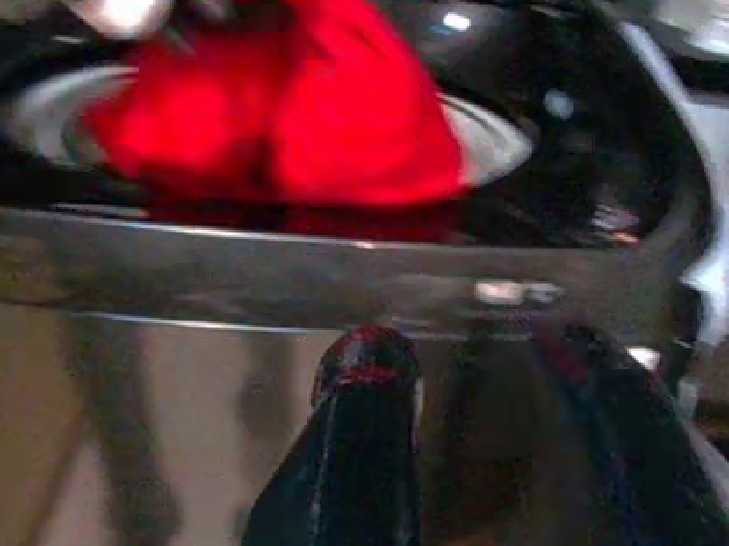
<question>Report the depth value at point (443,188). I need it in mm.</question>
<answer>About 394 millimetres.</answer>
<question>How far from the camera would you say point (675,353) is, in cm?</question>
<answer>About 35.5 centimetres.</answer>
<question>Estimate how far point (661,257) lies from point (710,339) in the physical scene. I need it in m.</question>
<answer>About 0.068 metres.</answer>
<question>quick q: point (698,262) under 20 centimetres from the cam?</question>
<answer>No.</answer>
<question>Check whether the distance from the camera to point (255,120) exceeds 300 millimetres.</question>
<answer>Yes.</answer>
